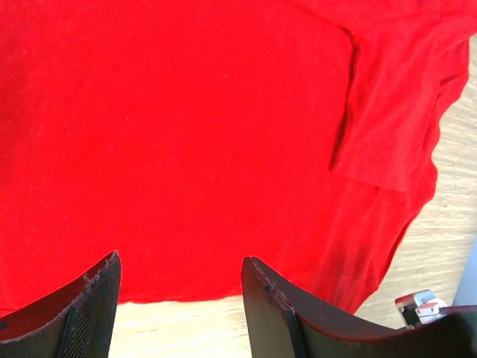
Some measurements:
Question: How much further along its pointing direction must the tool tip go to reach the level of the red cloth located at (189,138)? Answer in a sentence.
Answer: In the pointing direction, the distance still to close between the jaws and the red cloth located at (189,138) is 15.2 cm.

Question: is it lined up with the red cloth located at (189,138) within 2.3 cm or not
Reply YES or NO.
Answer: NO

